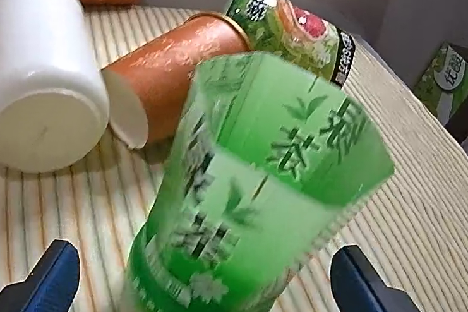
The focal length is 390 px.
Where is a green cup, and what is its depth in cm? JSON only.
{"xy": [250, 235], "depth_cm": 9.8}
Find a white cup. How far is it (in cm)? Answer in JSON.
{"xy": [40, 104], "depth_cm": 16.7}
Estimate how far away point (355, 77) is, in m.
0.404
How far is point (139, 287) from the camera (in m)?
0.142
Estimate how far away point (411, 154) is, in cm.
33.1
